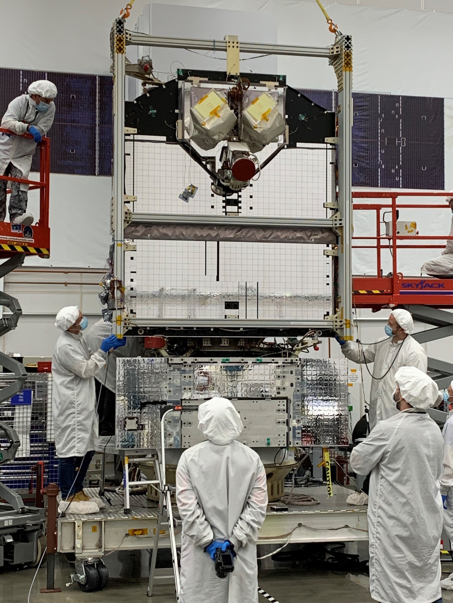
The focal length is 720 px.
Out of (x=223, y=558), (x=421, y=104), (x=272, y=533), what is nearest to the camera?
(x=223, y=558)

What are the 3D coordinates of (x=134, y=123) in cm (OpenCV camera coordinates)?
(-84, -163, 657)

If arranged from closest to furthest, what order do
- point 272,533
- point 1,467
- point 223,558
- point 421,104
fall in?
point 223,558
point 272,533
point 1,467
point 421,104

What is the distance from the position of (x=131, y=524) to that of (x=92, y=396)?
1304 millimetres

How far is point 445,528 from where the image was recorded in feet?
21.3

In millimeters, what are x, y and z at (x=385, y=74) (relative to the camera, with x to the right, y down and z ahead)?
(2817, -4041, 12773)

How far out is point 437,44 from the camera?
1305 centimetres

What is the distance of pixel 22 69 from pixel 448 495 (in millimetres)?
8967

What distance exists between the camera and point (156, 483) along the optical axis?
20.4ft

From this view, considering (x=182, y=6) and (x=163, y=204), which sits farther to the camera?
(x=182, y=6)

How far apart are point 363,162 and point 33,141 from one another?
22.2 ft

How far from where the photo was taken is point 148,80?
24.3 feet

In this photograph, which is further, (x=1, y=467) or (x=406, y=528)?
(x=1, y=467)

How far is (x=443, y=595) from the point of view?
605cm

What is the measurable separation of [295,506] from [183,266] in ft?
7.87

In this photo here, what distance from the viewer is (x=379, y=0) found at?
1306 centimetres

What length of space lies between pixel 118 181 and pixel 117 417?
2.08 meters

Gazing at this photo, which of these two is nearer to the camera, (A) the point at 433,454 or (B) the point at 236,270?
(A) the point at 433,454

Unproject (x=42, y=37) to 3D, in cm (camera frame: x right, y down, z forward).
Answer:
(-294, -424, 1154)

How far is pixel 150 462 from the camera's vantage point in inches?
269

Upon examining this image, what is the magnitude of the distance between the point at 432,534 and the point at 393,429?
2.45ft

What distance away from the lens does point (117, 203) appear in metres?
6.34

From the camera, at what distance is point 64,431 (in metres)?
6.54
